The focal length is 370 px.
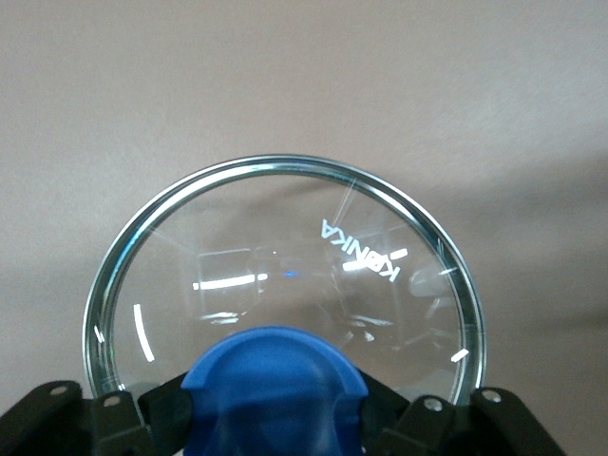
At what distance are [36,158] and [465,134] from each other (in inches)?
10.63

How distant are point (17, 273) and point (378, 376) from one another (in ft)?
0.783

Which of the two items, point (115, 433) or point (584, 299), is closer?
point (115, 433)

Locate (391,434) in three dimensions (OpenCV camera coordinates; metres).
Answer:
(0.022, 0.052, 0.094)

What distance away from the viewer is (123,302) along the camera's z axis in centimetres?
23.3

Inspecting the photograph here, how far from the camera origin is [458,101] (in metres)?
0.227

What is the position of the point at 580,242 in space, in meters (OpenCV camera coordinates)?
(0.175, 0.007, 0.233)

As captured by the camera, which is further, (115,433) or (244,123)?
(244,123)

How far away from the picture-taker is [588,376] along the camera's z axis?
24.0cm

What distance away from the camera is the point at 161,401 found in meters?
0.111

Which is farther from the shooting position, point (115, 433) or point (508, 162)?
point (508, 162)

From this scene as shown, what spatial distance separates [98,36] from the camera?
0.224 meters

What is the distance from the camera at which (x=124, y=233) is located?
0.554 ft

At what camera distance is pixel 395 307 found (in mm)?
224

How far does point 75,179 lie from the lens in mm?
231

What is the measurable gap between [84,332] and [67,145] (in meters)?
0.130

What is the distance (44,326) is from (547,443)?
275 mm

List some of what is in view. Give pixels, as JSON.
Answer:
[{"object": "glass lid", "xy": [285, 275]}]
